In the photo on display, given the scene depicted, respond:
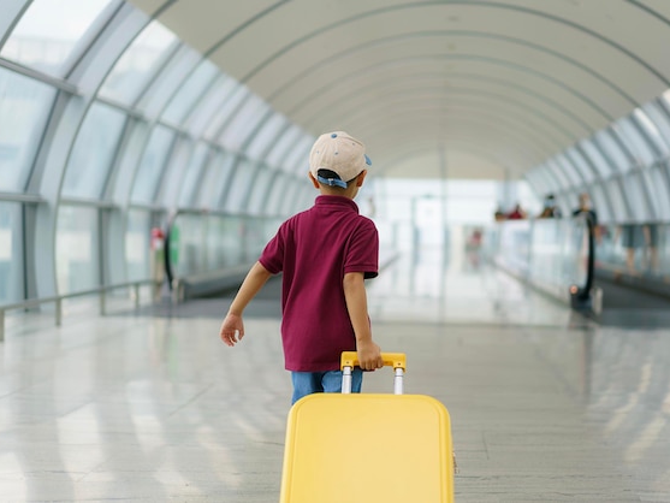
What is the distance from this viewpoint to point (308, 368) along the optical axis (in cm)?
354

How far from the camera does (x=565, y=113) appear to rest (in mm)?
27726

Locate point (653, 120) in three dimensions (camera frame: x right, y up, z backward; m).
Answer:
(8.09, 3.31, -22.72)

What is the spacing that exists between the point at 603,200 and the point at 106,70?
26994mm

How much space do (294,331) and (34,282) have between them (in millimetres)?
11747

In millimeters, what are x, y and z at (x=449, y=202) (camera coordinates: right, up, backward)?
(7034, 2998, -55213)

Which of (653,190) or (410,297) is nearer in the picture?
(410,297)

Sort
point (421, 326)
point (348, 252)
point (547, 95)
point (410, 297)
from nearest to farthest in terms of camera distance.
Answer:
point (348, 252), point (421, 326), point (410, 297), point (547, 95)

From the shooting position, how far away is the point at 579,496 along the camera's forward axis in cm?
461

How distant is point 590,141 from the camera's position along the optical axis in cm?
3101

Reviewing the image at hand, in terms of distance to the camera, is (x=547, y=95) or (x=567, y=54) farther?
(x=547, y=95)

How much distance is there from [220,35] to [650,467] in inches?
466

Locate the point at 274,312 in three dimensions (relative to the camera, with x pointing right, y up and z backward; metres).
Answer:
(-0.96, -0.97, -14.35)

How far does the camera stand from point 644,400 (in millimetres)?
7288

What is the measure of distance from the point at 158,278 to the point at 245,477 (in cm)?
1186

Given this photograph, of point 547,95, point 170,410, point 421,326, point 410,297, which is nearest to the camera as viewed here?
point 170,410

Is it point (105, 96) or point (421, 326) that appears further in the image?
point (105, 96)

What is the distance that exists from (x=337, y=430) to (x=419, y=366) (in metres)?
6.04

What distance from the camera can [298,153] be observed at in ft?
119

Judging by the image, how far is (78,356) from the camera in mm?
9277

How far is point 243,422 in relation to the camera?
6284 millimetres

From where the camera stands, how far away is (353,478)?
117 inches

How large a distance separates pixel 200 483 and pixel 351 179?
2.07 metres
